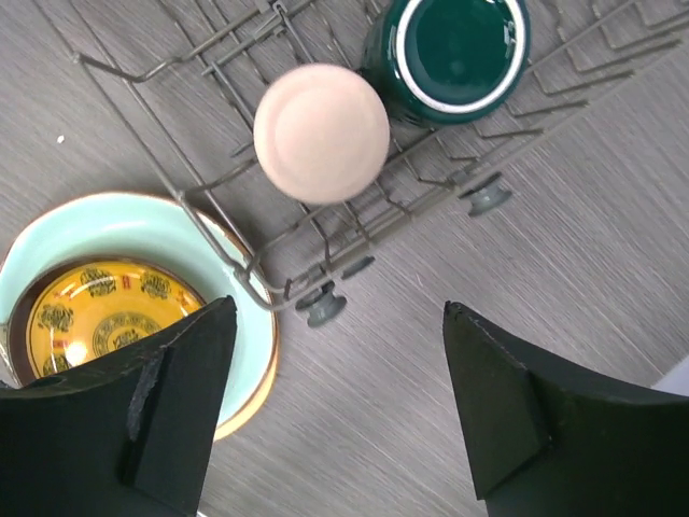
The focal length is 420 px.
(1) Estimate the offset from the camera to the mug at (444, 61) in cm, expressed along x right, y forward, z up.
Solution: (5.2, 22.4, 10.5)
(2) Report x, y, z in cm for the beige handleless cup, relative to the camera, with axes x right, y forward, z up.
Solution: (-1.1, 18.3, 5.6)
